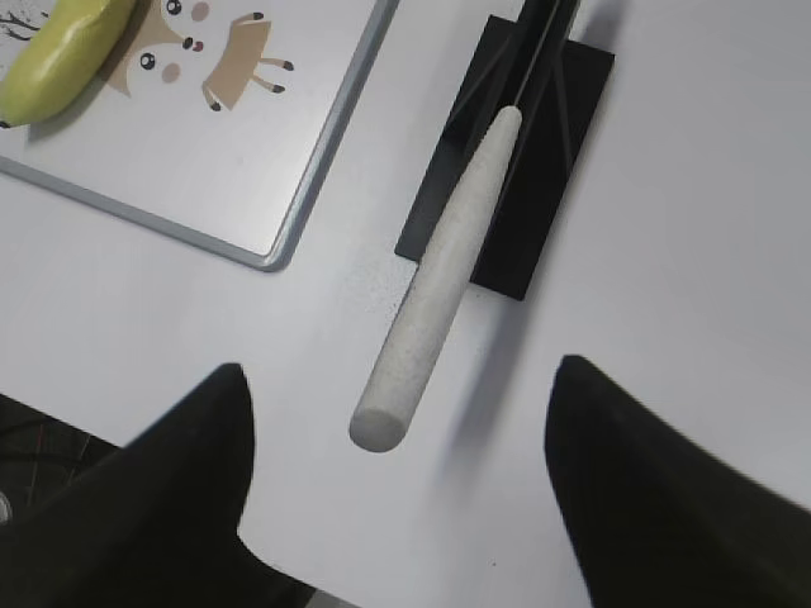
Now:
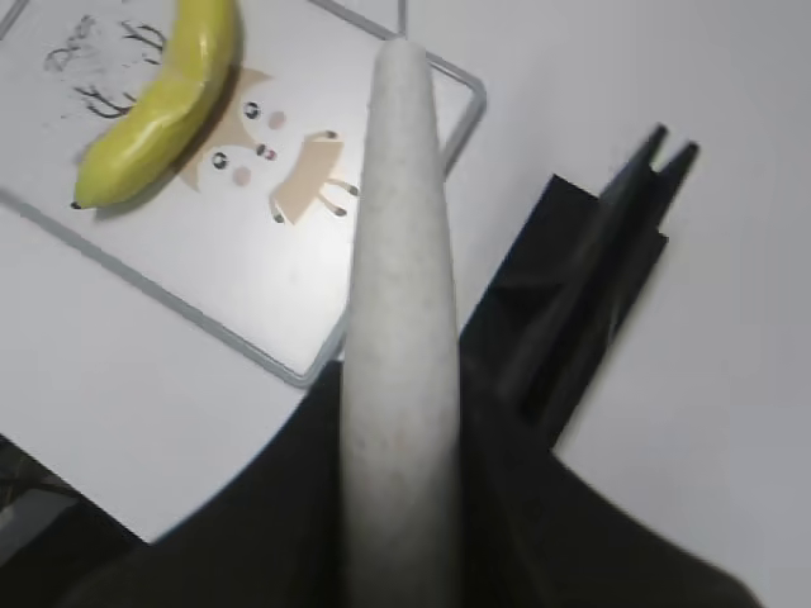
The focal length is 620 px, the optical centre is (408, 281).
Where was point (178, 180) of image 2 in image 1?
[107, 88]
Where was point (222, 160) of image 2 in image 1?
[149, 60]
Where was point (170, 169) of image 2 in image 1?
[97, 77]
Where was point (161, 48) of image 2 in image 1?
out of view
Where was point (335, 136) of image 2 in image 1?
[261, 16]
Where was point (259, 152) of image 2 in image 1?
[186, 46]
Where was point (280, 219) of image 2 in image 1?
[217, 107]
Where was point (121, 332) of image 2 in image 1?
[74, 250]
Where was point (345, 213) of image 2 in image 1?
[283, 89]
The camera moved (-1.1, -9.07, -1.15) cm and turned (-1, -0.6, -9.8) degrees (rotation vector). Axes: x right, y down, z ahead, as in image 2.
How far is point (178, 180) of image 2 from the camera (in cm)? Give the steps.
Match in image 1: (107, 88)
Lens distortion: small
Corrected for the turn = (107, 88) rotated by (1, 0.6, 9.8) degrees = (151, 29)
Parallax in y = 29 − 180 = -151 px
Pixels from centre = 29 − 281 = -252 px
Depth = (focal length × move down − pixels from centre × move ahead) / parallax = (620 × (-9.07) − (-252) × (-1.15)) / (-151) = (-5623.4 − 289.8) / (-151) = -5913.2 / (-151) = 39.2 cm
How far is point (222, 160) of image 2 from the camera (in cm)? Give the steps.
Match in image 1: (149, 60)
Lens distortion: small
Corrected for the turn = (149, 60) rotated by (1, 0.6, 9.8) degrees = (197, 8)
Parallax in y = 8 − 160 = -152 px
Pixels from centre = 8 − 281 = -273 px
Depth = (focal length × move down − pixels from centre × move ahead) / parallax = (620 × (-9.07) − (-273) × (-1.15)) / (-152) = (-5623.4 − 313.95) / (-152) = -5937.35 / (-152) = 39.1 cm
